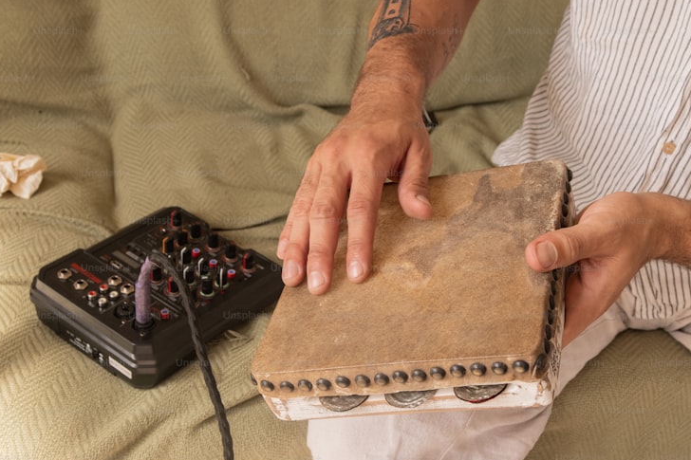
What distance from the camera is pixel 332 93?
1.56 metres

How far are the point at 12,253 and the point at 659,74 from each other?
37.4 inches

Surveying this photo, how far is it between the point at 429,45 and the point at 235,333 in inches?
19.0

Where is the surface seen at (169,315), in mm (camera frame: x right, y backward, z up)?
(-231, -1126, -112)

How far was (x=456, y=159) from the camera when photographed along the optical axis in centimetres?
146

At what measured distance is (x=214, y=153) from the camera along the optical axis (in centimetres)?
149

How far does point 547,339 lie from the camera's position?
0.74 meters

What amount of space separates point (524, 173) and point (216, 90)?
0.80 m

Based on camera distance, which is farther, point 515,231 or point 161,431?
point 161,431

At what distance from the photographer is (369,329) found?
31.2 inches

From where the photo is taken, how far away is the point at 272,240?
137cm

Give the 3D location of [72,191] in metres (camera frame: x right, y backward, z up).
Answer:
(-0.44, -1.40, 0.06)

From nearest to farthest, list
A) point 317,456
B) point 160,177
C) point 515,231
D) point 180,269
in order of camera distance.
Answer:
point 515,231, point 317,456, point 180,269, point 160,177

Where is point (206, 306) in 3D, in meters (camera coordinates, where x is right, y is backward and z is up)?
(-0.19, -1.15, -0.10)

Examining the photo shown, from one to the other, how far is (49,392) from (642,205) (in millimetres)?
771

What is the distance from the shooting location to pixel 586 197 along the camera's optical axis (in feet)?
3.91

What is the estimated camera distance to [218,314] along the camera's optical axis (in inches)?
45.5

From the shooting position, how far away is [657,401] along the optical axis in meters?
1.15

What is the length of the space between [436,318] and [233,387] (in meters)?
0.44

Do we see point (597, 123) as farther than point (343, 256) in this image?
Yes

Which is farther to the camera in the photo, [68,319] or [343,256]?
[68,319]

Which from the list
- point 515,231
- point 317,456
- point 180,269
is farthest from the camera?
point 180,269

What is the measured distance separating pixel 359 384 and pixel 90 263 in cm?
58
